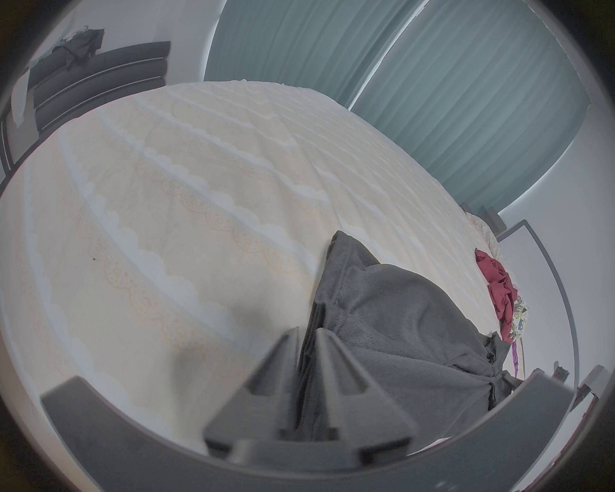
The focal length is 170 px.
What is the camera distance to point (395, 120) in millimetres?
1039

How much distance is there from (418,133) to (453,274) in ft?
4.539

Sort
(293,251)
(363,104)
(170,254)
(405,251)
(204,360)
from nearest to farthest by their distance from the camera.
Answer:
(204,360), (170,254), (293,251), (405,251), (363,104)

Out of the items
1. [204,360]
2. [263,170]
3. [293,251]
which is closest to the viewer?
[204,360]

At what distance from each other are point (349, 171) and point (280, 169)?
0.472ft

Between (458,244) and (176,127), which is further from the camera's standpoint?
(458,244)

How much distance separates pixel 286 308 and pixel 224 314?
4.1cm

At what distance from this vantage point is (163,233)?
0.096 metres

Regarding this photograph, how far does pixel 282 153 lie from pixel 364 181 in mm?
156

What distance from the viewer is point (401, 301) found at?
152 mm

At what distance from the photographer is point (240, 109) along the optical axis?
0.249 meters

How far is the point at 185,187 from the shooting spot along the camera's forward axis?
4.84 inches

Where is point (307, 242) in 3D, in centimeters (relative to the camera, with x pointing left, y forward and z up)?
(-0.1, 14.9, 0.3)

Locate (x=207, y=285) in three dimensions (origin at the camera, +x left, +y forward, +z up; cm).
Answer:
(6.3, 9.5, -2.5)

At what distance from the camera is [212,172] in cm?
14.5

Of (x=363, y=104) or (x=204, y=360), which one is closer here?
(x=204, y=360)

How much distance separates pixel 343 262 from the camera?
140mm

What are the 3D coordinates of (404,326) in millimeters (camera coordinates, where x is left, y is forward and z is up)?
(-99, 143, -81)

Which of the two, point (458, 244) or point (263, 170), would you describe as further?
point (458, 244)

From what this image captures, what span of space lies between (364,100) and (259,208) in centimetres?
150.2

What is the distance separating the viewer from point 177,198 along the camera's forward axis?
0.114m

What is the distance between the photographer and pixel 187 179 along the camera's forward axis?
0.128m

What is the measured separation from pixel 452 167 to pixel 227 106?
1.736 meters
